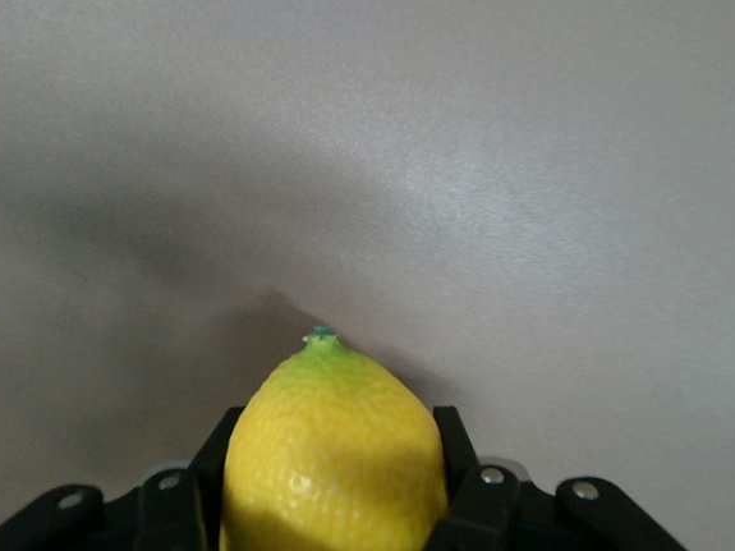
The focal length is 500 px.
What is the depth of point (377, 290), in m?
0.17
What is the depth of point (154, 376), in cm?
16.4
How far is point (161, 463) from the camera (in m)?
0.17
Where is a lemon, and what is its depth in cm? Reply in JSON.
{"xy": [335, 460], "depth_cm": 11.7}
